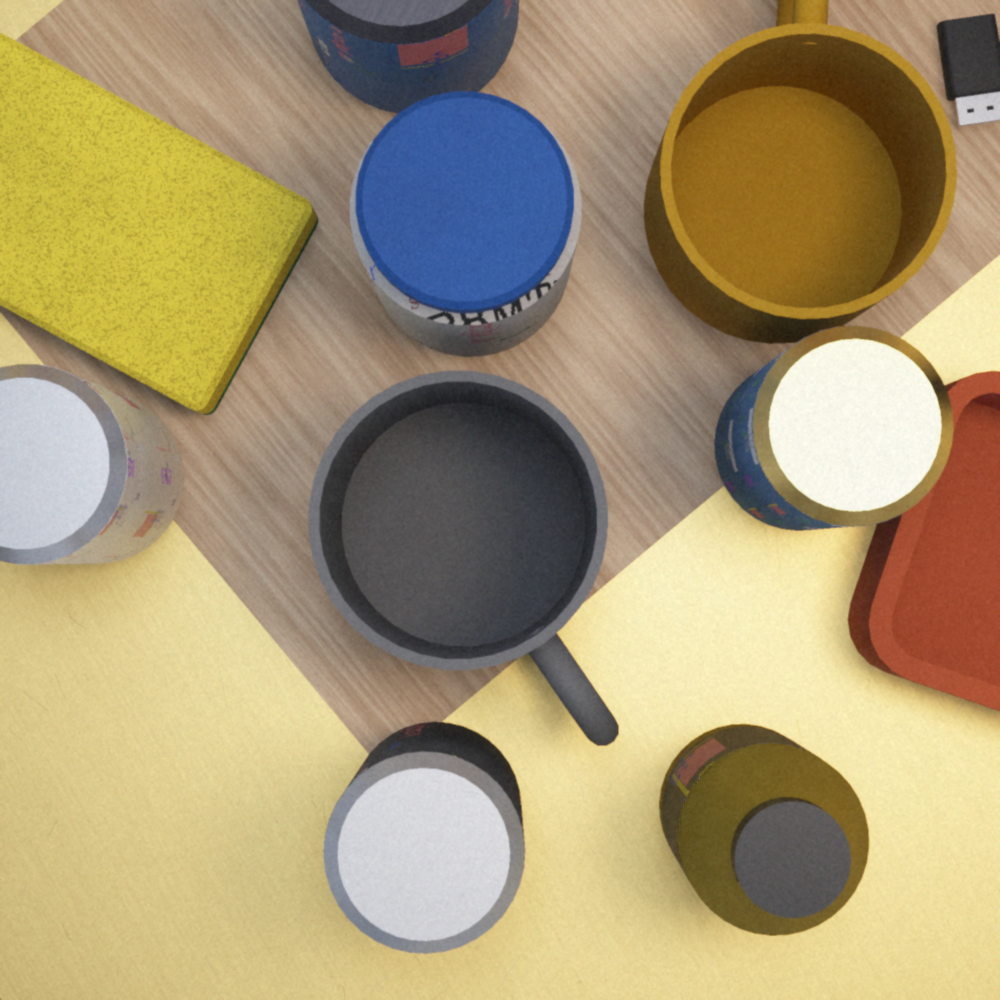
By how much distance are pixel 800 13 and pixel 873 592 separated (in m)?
0.171

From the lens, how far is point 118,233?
79.6cm

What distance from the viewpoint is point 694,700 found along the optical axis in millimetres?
823

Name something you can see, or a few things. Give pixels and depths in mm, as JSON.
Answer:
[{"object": "can", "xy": [427, 839], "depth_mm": 689}]

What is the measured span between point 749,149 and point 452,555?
0.157 m

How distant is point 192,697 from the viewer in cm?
82.4

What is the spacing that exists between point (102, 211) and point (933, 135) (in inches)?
9.78

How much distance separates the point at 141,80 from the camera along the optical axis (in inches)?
32.58

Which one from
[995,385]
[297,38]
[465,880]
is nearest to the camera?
[465,880]

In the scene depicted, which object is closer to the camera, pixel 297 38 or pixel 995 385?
pixel 995 385

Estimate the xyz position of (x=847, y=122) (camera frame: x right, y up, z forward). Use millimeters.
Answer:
(109, 118, 823)

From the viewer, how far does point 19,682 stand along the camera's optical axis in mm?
824

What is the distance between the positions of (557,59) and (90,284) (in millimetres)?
163

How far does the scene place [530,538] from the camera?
82.0 centimetres

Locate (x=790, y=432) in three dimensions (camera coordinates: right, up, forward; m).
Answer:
(0.076, 0.018, 0.691)

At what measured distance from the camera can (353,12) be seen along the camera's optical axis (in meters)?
0.705

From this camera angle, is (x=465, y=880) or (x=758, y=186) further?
(x=758, y=186)

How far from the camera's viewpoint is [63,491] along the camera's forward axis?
0.691 metres
